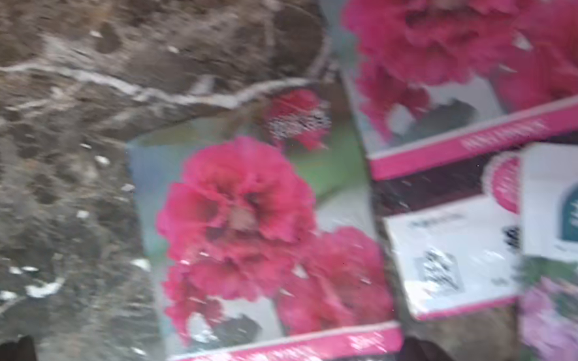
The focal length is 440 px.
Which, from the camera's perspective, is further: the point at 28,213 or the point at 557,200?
the point at 28,213

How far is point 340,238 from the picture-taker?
0.699ft

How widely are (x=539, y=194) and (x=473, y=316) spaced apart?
5.5cm

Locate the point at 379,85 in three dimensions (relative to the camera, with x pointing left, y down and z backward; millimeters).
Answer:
(-41, -42, -211)

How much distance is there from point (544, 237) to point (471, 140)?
4.4 cm

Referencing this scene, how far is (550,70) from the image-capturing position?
0.208 m

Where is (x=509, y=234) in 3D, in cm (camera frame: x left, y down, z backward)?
(-9.0, 1.9, -21.0)

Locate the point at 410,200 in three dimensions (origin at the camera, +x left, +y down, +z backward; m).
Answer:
(-0.052, 0.007, -0.212)

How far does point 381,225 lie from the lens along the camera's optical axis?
0.702 feet

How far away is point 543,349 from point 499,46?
0.117m

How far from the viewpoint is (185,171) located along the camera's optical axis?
0.709ft

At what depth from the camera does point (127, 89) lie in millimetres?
219

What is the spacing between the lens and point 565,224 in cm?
20.4

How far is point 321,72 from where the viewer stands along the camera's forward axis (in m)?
0.214

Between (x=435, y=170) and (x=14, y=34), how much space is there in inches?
9.15

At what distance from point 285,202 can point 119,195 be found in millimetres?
86

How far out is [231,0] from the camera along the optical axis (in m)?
0.215

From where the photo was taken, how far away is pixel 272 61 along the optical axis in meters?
0.215
